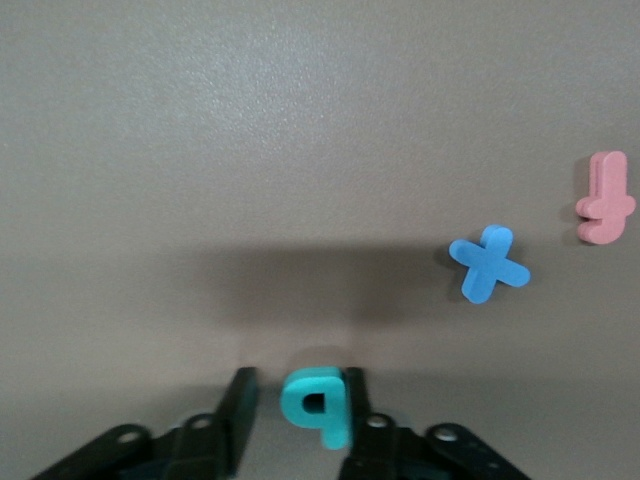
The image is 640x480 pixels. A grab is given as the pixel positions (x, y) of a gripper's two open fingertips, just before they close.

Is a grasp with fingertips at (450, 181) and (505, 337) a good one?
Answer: Yes

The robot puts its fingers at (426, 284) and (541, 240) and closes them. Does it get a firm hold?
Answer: Yes

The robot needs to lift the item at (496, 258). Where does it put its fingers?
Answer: [[424, 283], [542, 238]]

